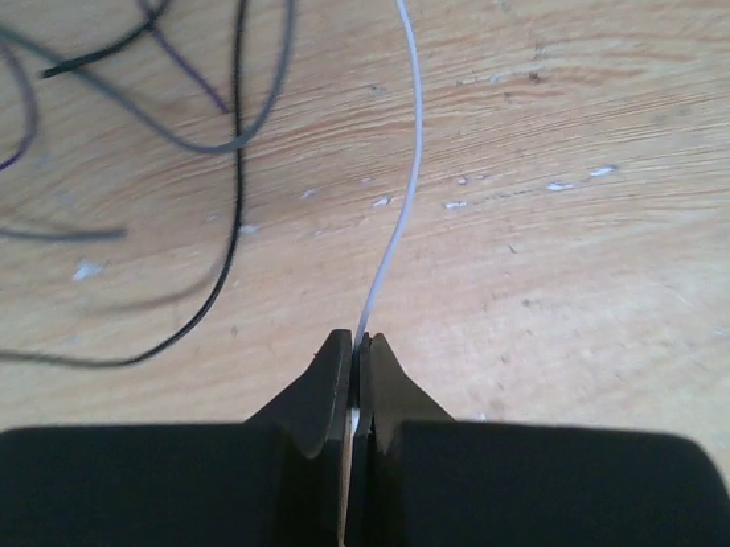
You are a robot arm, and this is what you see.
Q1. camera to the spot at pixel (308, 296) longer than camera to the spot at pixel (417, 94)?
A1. yes

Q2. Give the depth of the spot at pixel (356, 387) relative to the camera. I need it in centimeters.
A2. approx. 10.2 centimeters

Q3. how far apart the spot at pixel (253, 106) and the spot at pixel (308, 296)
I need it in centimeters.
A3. approx. 7.3 centimeters

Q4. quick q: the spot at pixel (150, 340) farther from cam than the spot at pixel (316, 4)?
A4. yes

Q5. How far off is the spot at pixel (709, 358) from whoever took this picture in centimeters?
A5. approx. 20.8 centimeters

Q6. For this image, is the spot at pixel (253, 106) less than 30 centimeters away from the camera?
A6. yes

